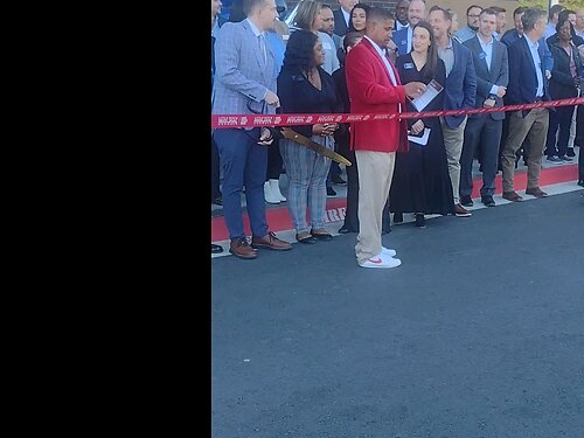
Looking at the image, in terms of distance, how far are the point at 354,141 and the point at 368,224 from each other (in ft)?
2.09

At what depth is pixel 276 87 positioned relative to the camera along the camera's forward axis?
23.6ft

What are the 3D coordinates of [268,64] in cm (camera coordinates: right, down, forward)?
(-16, -108, 691)

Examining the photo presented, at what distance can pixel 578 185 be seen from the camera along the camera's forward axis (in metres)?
9.92

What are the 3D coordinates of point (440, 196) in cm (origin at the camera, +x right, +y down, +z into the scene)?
(122, -19, 792)

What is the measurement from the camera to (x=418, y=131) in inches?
299

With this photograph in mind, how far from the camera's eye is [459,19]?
41.3 feet

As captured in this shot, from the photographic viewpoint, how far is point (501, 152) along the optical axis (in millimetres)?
9216

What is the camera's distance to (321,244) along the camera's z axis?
720 centimetres

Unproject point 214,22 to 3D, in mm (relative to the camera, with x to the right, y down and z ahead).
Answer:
(-599, -1545, 7850)

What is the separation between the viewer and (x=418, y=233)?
299 inches

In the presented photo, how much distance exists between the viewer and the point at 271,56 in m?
6.94

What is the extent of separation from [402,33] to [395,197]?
6.42 ft

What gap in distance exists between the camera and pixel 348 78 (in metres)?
6.89
